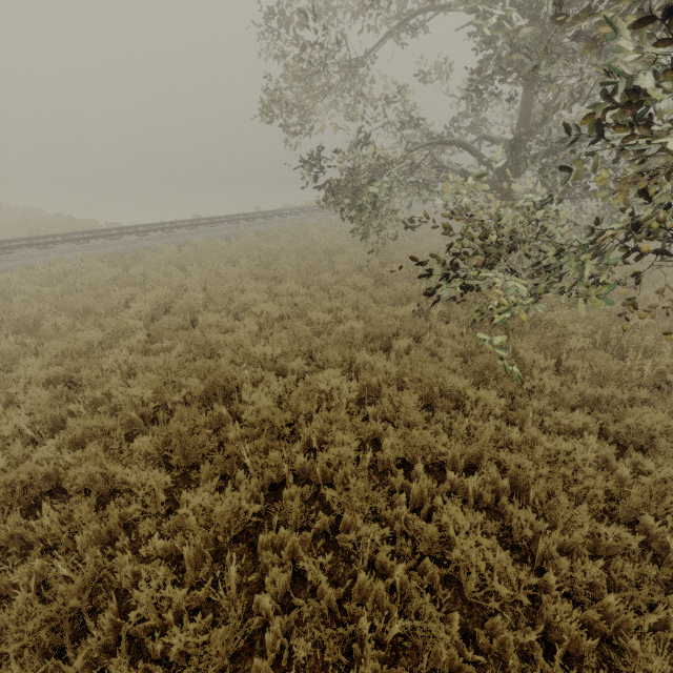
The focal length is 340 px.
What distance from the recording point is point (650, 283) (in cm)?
1112

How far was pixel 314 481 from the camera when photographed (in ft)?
14.5

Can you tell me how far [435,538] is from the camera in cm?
339

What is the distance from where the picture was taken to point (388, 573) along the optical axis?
133 inches

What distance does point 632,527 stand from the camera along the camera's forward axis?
3.89 metres

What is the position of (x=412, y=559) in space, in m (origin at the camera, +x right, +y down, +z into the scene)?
(0.78, 2.29, 3.45)

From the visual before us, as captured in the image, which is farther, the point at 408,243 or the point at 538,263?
the point at 408,243

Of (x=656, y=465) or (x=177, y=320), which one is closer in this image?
(x=656, y=465)

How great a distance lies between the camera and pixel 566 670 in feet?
9.13

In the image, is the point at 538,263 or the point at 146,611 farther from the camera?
the point at 538,263

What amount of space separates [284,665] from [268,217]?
2114cm

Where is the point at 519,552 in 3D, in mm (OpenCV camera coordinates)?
(1978, 2329, 3627)

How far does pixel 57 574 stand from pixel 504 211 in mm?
6827

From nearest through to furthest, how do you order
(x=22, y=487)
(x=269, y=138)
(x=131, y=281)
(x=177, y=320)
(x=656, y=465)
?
(x=22, y=487) → (x=656, y=465) → (x=177, y=320) → (x=131, y=281) → (x=269, y=138)

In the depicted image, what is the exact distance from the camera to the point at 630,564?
3531 mm

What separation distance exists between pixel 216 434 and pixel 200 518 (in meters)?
1.83

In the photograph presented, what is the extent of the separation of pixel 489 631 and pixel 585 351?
5.54 meters

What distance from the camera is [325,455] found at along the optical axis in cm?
414

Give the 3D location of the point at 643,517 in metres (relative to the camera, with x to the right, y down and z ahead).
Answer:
(3.41, 2.02, 3.74)

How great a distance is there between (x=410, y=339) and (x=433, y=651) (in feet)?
16.6

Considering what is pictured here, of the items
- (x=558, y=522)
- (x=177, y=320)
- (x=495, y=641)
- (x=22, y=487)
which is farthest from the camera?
(x=177, y=320)

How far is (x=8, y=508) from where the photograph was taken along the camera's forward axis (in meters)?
3.77
